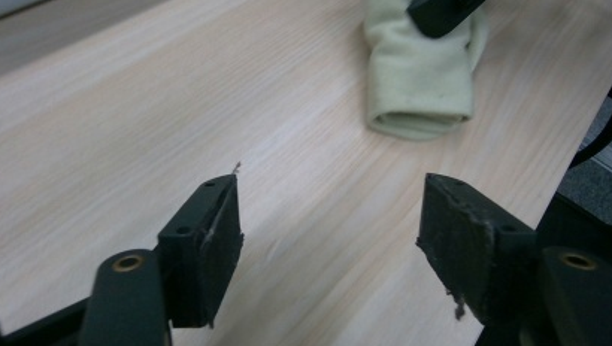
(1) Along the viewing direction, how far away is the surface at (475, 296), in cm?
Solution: 7.1
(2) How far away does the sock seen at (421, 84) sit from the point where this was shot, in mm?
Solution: 159
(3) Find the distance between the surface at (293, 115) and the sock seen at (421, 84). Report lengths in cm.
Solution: 6.5
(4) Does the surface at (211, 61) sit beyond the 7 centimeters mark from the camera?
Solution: yes
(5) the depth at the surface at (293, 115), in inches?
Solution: 6.2
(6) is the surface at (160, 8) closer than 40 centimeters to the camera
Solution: yes
